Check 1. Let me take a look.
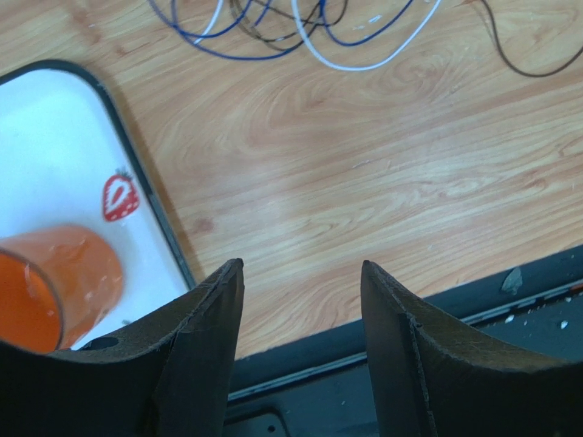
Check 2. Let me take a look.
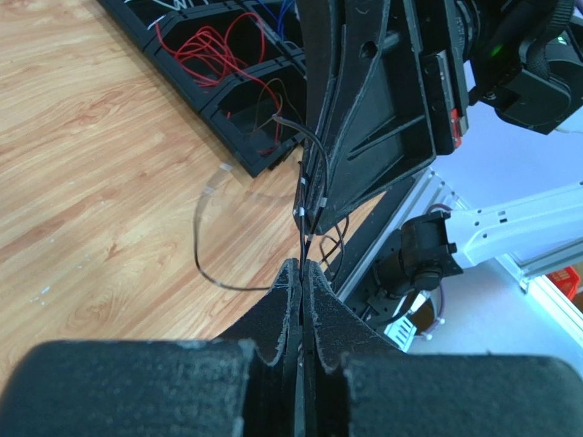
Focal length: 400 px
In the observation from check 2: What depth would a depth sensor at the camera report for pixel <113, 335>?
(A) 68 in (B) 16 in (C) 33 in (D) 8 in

B

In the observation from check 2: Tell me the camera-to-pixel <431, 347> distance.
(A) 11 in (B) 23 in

B

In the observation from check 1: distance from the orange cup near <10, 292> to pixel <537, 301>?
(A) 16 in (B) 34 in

A

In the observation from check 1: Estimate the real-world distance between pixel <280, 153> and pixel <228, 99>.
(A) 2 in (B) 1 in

A

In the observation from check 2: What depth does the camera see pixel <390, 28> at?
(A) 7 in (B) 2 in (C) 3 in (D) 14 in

A

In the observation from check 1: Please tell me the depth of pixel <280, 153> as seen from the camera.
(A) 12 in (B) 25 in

A

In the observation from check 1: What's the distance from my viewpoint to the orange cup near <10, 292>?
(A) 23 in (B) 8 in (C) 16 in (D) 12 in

D

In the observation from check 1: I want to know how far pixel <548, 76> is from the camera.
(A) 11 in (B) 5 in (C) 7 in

A

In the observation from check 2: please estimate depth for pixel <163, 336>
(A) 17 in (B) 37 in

A

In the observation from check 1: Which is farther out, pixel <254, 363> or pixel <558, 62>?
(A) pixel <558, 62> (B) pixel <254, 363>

B

